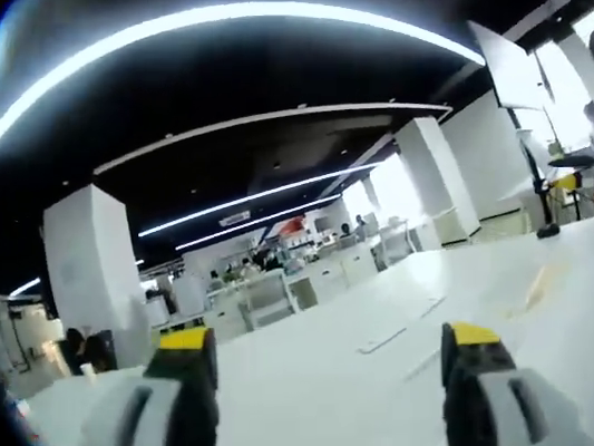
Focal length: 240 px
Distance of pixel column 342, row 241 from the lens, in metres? 4.644 m
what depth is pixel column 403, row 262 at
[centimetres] 117.4 cm
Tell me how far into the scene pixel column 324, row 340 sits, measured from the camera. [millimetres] 624 mm
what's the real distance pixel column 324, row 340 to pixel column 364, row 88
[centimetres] 333.7 cm
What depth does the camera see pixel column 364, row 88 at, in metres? 2.896 m
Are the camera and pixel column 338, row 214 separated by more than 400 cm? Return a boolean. true
